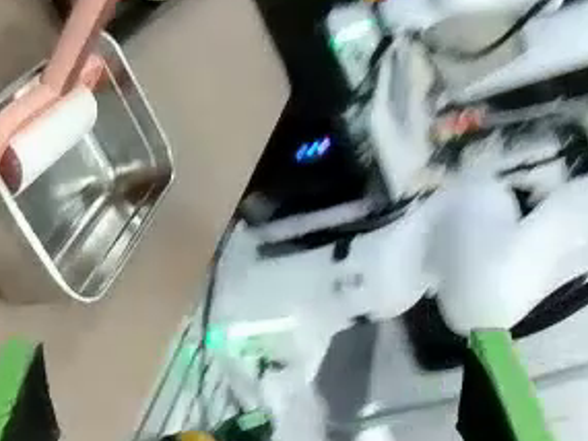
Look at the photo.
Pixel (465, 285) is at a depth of 84.5 cm.
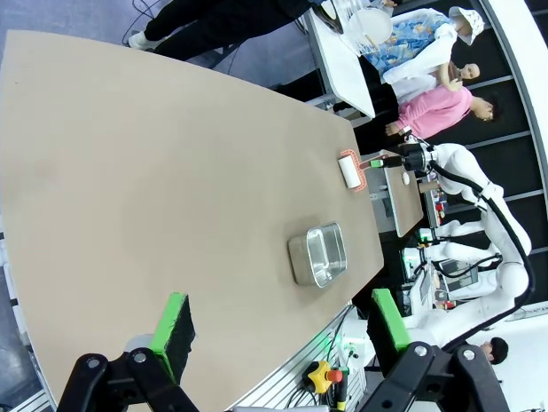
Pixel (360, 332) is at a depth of 107.7 cm.
